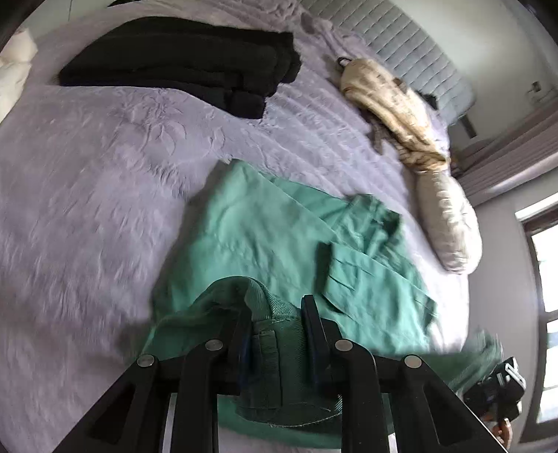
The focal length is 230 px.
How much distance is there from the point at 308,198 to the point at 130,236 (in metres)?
0.263

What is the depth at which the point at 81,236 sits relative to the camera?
0.173 m

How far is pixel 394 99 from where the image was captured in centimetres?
60.2

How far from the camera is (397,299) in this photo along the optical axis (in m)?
0.351

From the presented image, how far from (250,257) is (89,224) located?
7.59 inches

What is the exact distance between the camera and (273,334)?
0.089 meters

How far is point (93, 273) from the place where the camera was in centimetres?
17.1

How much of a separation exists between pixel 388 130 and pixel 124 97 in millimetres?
730

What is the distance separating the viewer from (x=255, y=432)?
7.33 inches

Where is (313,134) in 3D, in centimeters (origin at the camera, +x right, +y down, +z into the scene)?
(7.6, -20.3, 46.6)

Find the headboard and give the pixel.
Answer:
[407, 40]

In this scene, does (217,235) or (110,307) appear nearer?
(110,307)

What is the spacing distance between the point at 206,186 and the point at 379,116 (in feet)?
2.025

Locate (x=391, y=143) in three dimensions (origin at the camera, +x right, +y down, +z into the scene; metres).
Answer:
(0.361, -0.272, 0.638)

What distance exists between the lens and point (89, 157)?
19.5cm

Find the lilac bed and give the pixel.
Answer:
[76, 199]

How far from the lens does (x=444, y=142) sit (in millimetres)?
986

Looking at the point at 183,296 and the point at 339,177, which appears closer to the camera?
the point at 183,296

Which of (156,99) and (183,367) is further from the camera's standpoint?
(156,99)
